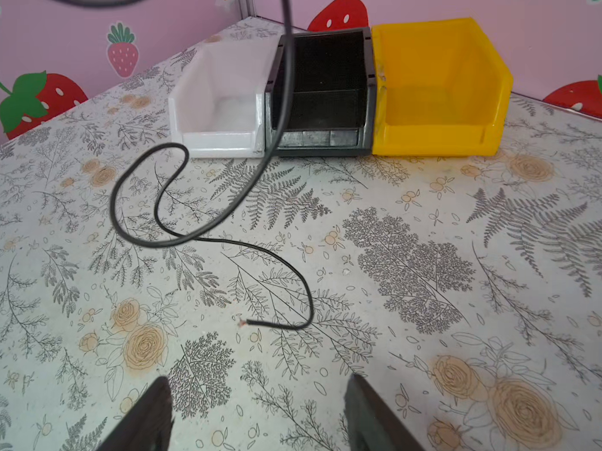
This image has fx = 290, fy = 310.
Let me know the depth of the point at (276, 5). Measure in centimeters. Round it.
About 67 cm.

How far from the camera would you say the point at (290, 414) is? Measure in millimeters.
About 214 mm.

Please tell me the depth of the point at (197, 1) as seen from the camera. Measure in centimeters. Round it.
About 64 cm.

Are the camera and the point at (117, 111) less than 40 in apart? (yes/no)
Yes.

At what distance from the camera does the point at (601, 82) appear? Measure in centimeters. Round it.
About 40 cm.

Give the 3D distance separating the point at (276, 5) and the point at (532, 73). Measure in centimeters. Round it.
About 52 cm.

